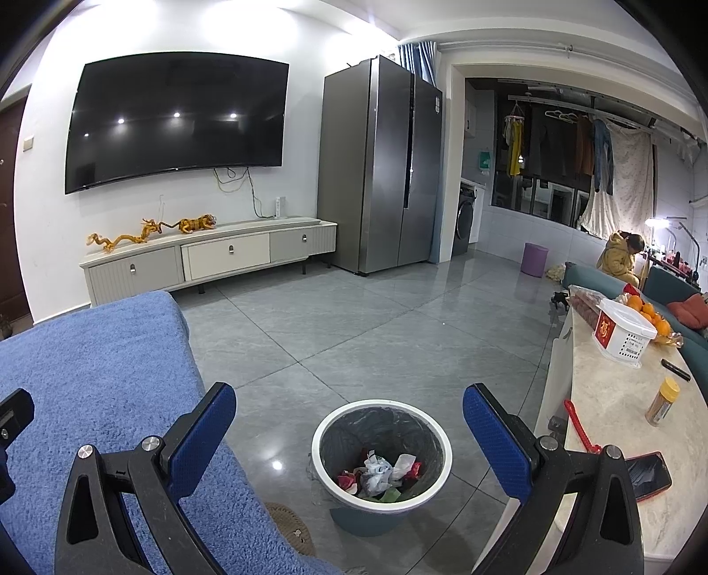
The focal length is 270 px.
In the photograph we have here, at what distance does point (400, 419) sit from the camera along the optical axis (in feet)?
1.70

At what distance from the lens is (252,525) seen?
128 millimetres

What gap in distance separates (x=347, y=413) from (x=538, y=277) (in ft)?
10.41

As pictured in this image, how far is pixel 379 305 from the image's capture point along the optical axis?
1604 millimetres

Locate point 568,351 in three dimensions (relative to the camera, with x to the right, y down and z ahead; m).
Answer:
(0.714, 0.142, 0.668)

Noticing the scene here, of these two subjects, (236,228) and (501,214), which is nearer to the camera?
(236,228)

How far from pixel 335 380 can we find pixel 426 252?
189.8 cm

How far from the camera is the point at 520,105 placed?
222.6cm

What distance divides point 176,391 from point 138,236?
1.61m

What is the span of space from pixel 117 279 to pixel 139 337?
1246 mm

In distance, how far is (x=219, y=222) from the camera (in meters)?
1.68

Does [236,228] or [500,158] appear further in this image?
[500,158]

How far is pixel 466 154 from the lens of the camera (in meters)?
3.18

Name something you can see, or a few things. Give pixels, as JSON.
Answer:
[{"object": "counter", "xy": [620, 398]}]

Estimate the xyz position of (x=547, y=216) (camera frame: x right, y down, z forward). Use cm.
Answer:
(259.1, -120.1, 272.6)

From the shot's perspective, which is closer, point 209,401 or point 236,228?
point 209,401

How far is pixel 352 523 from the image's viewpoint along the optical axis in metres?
0.45

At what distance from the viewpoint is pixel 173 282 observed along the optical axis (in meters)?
1.35
